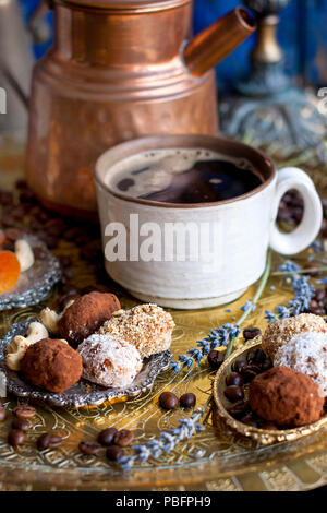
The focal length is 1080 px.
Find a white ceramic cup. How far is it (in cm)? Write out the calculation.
Position in the image: (223, 217)
Edge pixels: (104, 239), (322, 215)
Span in the image = √((322 − 104)² + (239 − 215)²) = 219 px
Real span ≈ 10.8 cm
Distance = focal length × real span / span in the image = 1080 × 10.8 / 219 = 53.3 cm
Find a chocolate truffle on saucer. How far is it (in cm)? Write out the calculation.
Position in the image: (142, 327)
Edge pixels: (105, 322), (171, 333)
Span in the image = √((171 − 105)² + (333 − 322)²) = 67 px
Real span ≈ 3.1 cm
Distance = focal length × real span / span in the image = 1080 × 3.1 / 67 = 50.0 cm
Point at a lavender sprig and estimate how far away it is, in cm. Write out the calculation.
Position in the image: (166, 440)
Edge pixels: (121, 466), (210, 400)
Span in the image = √((210 − 121)² + (466 − 400)²) = 111 px
Real span ≈ 4.7 cm
Distance = focal length × real span / span in the image = 1080 × 4.7 / 111 = 45.7 cm
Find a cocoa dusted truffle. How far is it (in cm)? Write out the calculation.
Position in the image: (286, 397)
Edge pixels: (250, 386), (322, 408)
Span in the image = √((322 − 250)² + (408 − 386)²) = 75 px
Real span ≈ 3.2 cm
Distance = focal length × real span / span in the image = 1080 × 3.2 / 75 = 46.1 cm
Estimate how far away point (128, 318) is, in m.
0.50
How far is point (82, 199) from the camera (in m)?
0.60
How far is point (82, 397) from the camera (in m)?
0.47
